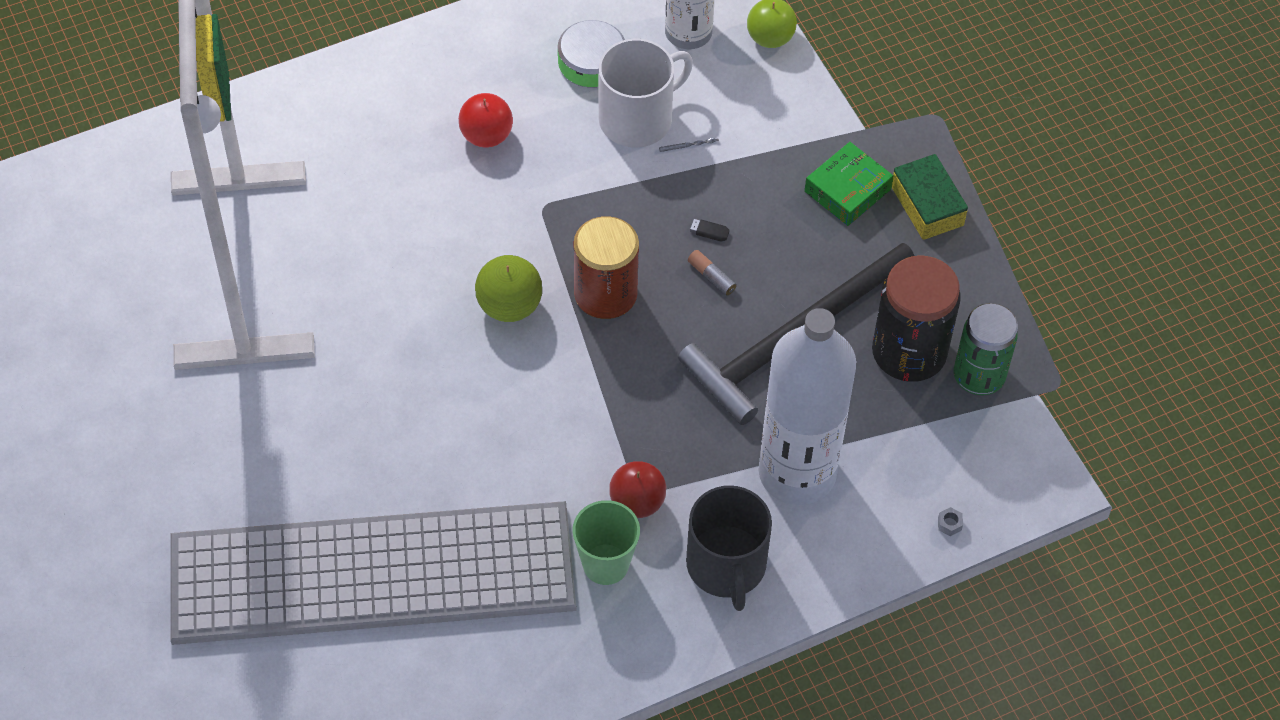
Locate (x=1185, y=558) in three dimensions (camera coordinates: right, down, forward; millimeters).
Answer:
(819, 298, 3648)

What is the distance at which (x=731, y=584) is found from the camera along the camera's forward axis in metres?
2.615

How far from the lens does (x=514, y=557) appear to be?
8.673 feet

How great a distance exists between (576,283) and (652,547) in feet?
1.089

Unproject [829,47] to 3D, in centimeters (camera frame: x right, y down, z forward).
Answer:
(32.4, -53.4, 415.2)

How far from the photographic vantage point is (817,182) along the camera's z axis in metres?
2.899

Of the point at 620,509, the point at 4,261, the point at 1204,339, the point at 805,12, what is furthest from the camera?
the point at 805,12

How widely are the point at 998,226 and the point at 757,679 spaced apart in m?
0.906

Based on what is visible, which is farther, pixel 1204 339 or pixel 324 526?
pixel 1204 339

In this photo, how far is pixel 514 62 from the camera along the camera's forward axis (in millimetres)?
3025

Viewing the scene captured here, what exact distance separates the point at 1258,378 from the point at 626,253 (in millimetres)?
1466

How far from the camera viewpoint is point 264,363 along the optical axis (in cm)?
278.8

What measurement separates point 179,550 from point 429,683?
314mm

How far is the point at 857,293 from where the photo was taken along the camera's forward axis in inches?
111.34

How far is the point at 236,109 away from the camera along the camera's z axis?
2979mm

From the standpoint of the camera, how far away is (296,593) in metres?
2.616

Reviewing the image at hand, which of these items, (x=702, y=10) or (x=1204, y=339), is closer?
(x=702, y=10)
